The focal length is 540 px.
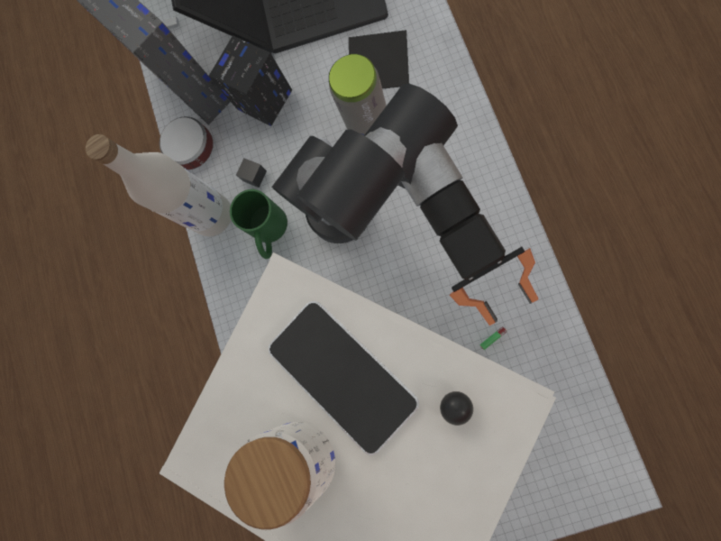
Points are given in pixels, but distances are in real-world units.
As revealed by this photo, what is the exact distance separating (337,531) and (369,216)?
0.310 meters

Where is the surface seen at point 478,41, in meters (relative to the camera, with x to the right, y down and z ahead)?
(0.346, -0.672, 1.592)

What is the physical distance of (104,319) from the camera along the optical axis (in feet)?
5.403

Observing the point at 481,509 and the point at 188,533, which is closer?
the point at 481,509

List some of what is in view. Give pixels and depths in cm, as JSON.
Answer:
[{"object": "cube", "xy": [250, 172], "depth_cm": 87.9}, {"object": "can", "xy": [187, 142], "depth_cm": 90.3}, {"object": "phone", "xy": [343, 378], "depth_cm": 54.2}, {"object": "tile", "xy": [385, 55], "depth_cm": 90.4}]

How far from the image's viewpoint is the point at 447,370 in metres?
0.535

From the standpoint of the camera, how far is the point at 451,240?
0.569 meters

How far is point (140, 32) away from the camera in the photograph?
2.363 feet

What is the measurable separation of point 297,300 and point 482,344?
13.52 inches

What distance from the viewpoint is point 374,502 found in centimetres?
52.6

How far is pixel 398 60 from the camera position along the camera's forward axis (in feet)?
2.948

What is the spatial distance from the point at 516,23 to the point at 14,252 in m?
1.706

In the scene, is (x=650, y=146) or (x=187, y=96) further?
(x=650, y=146)

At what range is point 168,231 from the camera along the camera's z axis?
65.30 inches

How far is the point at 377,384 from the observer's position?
0.536 meters

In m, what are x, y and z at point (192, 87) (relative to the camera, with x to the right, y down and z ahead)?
(-0.263, -0.285, 0.846)

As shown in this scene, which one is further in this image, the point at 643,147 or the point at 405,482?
the point at 643,147

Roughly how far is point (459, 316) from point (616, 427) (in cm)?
26.5
